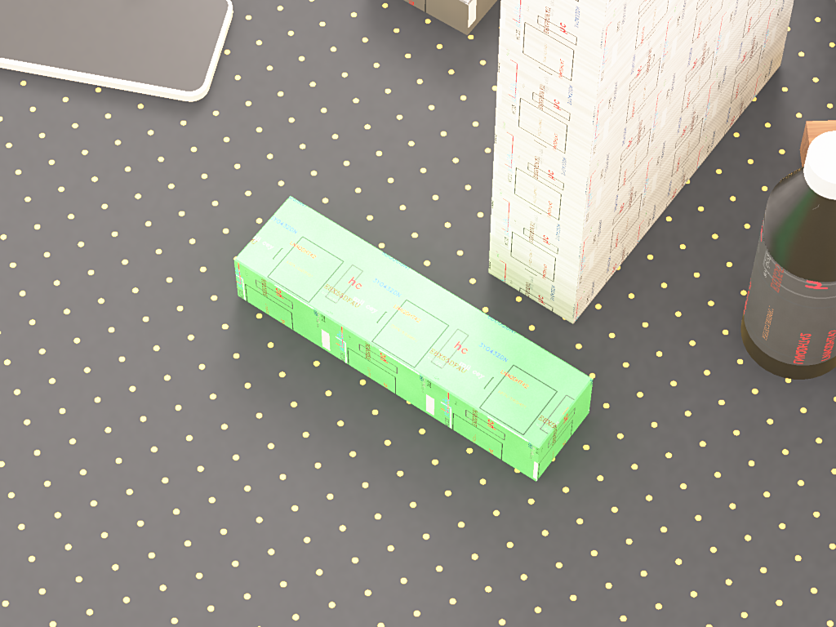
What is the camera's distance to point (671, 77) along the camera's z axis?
4.048 feet

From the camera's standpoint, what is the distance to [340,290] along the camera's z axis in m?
1.289

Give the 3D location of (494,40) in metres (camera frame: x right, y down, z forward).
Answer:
(0.043, -0.152, 1.415)

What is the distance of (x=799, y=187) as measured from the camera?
1.199 m

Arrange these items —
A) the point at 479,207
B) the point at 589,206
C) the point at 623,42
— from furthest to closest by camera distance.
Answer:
the point at 479,207
the point at 589,206
the point at 623,42

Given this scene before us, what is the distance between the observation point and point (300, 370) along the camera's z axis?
4.290 feet

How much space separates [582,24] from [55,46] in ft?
1.313

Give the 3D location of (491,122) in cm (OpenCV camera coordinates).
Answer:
(4.0, -10.4, 138.7)

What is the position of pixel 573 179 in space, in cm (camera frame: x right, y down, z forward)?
(7.4, -6.4, 121.2)

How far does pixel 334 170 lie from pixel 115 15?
0.158 m

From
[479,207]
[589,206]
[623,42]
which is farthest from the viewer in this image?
[479,207]

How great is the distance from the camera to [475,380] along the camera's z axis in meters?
1.262

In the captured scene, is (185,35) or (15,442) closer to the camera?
(15,442)

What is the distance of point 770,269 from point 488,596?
21.1 centimetres

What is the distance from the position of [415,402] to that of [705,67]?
0.736ft

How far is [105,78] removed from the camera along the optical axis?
139.3cm

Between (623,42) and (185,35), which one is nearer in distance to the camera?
(623,42)

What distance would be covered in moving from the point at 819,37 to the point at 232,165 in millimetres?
336

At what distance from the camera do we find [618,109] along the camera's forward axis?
1.186 metres

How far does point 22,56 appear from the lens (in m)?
1.399

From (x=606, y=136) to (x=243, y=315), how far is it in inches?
9.36

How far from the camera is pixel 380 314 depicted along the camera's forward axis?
128.1 centimetres

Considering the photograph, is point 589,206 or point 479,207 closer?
point 589,206
